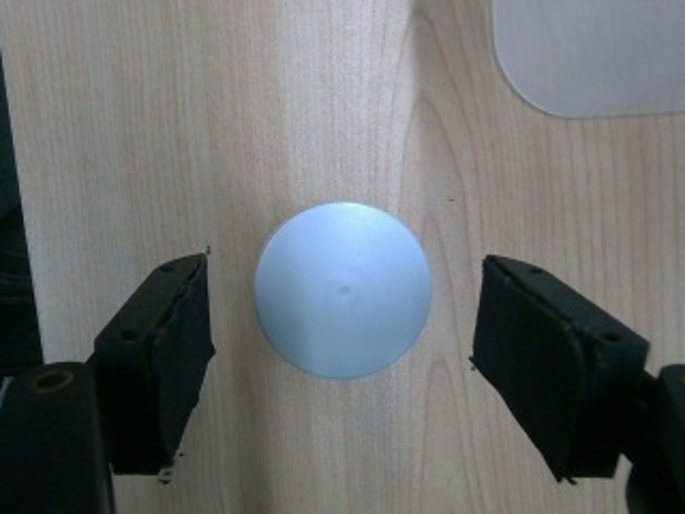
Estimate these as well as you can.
Question: How much farther off is the surface at [401, 465] than the surface at [538, 416]? Answer in mm.
Answer: 85 mm

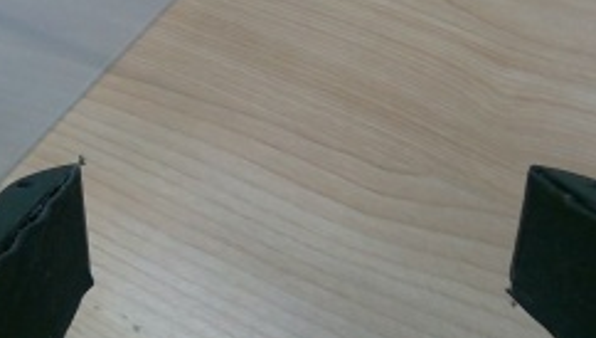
Question: How much farther off is the surface at [476, 23] than the surface at [35, 262]? Answer in mm.
Answer: 152 mm

